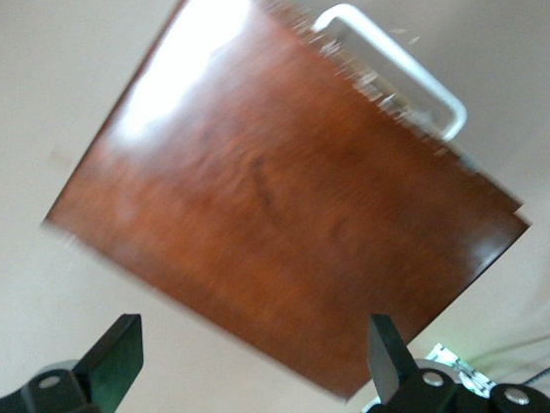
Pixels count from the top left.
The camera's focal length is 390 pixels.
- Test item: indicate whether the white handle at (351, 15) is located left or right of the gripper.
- Right.
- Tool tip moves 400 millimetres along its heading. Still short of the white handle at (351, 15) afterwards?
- Nope.
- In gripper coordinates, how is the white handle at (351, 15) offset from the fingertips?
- Right: 78 millimetres, then up: 200 millimetres, then forward: 221 millimetres.
